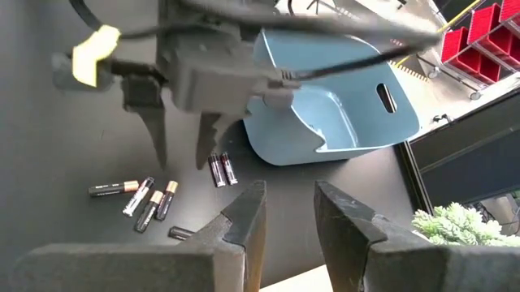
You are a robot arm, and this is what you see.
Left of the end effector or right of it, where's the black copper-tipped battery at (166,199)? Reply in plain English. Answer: For alignment with the black copper-tipped battery at (166,199), the direction of travel is left.
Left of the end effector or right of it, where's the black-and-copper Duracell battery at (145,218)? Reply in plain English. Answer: For alignment with the black-and-copper Duracell battery at (145,218), the direction of travel is left.
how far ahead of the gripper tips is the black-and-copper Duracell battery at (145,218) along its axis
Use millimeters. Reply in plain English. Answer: Along where the gripper points, the separation between its tips and the black-and-copper Duracell battery at (145,218) is 123 millimeters.
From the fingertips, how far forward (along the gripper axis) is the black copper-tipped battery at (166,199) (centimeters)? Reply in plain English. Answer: The approach depth from the fingertips to the black copper-tipped battery at (166,199) is about 14.6 centimeters.
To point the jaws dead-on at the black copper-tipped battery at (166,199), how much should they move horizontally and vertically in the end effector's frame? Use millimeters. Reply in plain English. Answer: In the gripper frame, pointing the fingers straight at the black copper-tipped battery at (166,199) calls for a shift of 113 millimeters to the left and 94 millimeters down.
